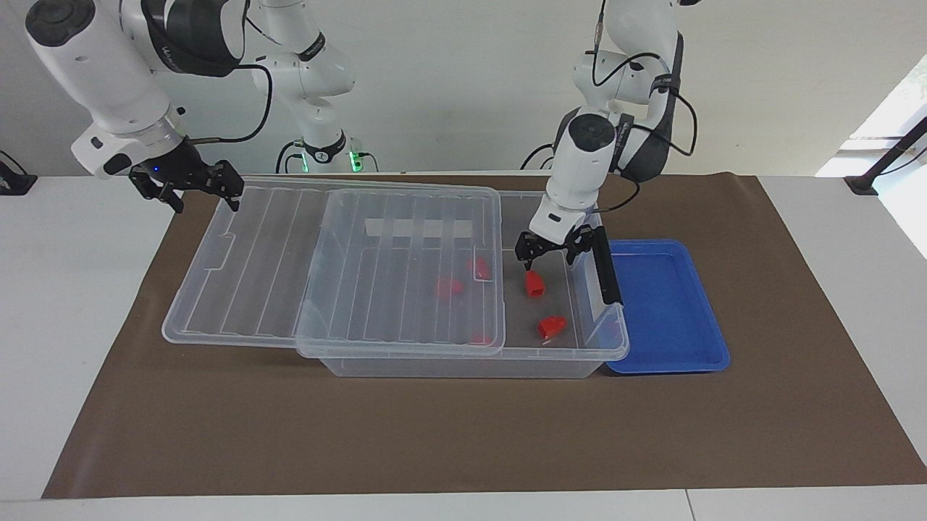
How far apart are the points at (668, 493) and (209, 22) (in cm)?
99.7
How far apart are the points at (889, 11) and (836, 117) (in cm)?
45.8
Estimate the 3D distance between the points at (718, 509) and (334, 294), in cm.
77.8
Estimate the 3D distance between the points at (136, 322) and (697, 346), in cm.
121.2
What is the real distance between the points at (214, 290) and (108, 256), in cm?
47.6
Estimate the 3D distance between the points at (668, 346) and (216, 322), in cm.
88.7
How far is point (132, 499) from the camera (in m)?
0.766
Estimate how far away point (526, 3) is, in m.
1.477
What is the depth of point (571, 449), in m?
0.829
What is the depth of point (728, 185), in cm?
124.1
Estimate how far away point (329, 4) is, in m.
1.456
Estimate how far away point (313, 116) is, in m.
1.187
